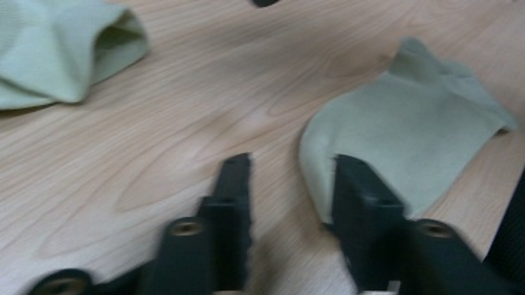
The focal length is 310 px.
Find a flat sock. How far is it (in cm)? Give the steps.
Pixel: (410, 134)
Opposite edges: (347, 93), (441, 195)
Size in pixels = √((441 − 347)² + (195 − 93)²) = 139 px
Actual size ≈ 8.0 cm
Distance from the camera = focal length × actual size / size in pixels = 310 × 8.0 / 139 = 17.8 cm
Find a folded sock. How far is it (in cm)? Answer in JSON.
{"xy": [41, 48], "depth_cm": 15.1}
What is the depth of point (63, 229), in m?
0.113
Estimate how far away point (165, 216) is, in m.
0.124
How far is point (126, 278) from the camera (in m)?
0.067
